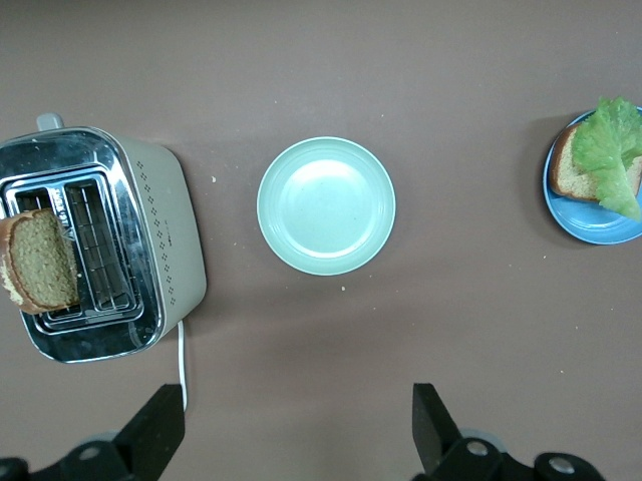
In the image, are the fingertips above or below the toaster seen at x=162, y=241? below
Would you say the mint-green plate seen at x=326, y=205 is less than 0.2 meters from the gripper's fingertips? nope
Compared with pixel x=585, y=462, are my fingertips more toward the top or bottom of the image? top
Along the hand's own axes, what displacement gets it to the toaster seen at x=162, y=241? left 0.175 meters / up 0.042 meters / forward 0.282 meters
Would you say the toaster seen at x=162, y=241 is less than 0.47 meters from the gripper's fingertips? yep
